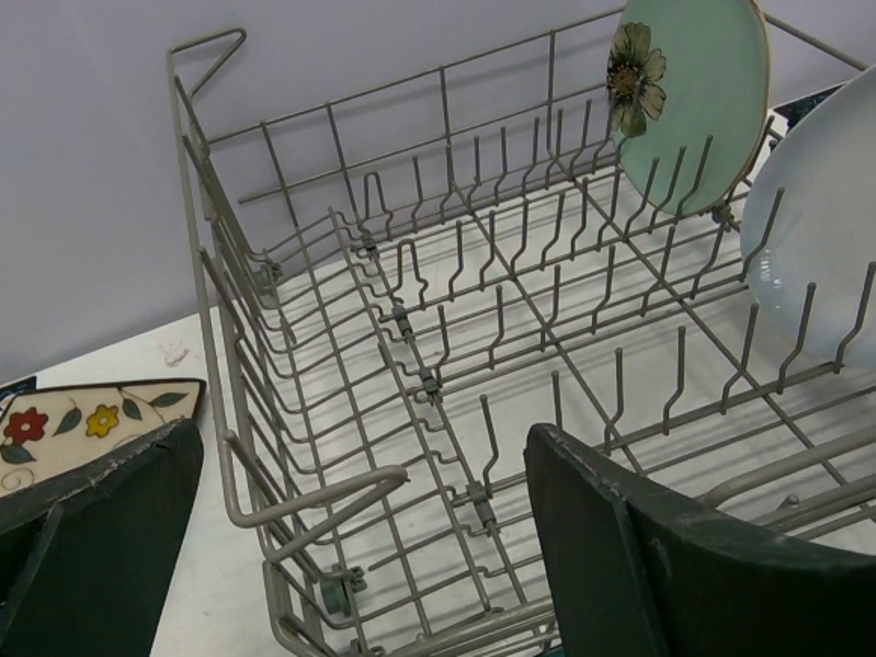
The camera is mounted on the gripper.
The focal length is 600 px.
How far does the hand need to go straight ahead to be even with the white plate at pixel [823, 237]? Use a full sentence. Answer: The axial distance from the jaws to the white plate at pixel [823, 237] is 10.3 in.
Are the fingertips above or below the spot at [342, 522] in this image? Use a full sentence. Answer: The fingertips appear above the spot at [342, 522] in the image.
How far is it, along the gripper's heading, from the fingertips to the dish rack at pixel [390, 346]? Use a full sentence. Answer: In the pointing direction, the distance still to close between the jaws and the dish rack at pixel [390, 346] is 10.3 in.
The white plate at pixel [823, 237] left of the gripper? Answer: No
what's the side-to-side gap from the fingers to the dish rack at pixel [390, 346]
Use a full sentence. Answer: The left-right offset of the dish rack at pixel [390, 346] with respect to the end effector is 0.5 in to the right.
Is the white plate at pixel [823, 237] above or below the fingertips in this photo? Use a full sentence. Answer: In the photo, the white plate at pixel [823, 237] is above the fingertips.
